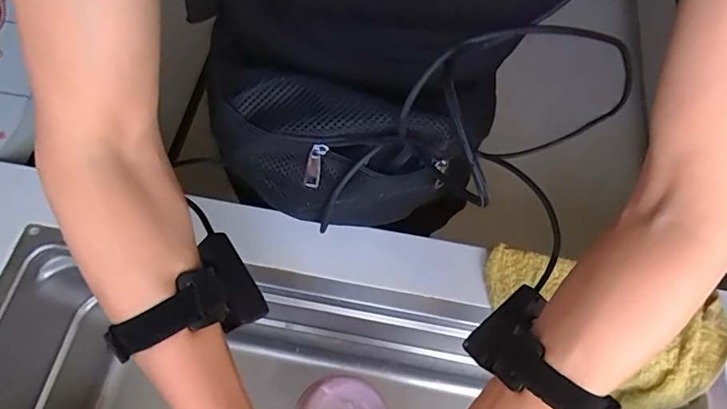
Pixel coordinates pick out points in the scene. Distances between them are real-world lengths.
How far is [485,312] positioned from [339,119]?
23.5cm

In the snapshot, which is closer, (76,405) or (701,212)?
(701,212)

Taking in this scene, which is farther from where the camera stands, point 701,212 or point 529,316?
point 529,316

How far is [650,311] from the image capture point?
260 millimetres

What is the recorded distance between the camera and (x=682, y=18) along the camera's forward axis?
0.230 m

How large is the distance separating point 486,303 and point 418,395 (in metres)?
0.286

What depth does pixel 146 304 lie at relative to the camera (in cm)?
27.5

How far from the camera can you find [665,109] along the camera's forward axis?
250mm

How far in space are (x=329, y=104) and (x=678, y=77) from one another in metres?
0.216

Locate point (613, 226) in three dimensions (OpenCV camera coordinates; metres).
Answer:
(0.152, 0.013, 0.290)

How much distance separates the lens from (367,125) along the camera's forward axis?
0.352 metres

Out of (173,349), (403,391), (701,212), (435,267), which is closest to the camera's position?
(701,212)

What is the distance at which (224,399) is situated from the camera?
28.7 cm

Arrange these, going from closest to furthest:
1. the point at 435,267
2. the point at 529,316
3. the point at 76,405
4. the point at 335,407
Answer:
the point at 529,316 < the point at 335,407 < the point at 435,267 < the point at 76,405

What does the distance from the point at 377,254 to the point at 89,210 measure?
0.992 ft

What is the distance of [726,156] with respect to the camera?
23.6cm

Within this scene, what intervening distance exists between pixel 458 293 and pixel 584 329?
21.6cm

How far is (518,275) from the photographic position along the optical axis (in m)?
0.464

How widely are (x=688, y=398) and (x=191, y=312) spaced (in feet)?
1.456

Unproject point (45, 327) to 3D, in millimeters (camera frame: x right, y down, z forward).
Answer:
(-330, 127, 497)

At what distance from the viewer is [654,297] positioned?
0.852 feet

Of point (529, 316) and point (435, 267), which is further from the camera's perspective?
point (435, 267)

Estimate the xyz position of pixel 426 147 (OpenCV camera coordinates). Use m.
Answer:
(0.047, -0.043, 0.361)
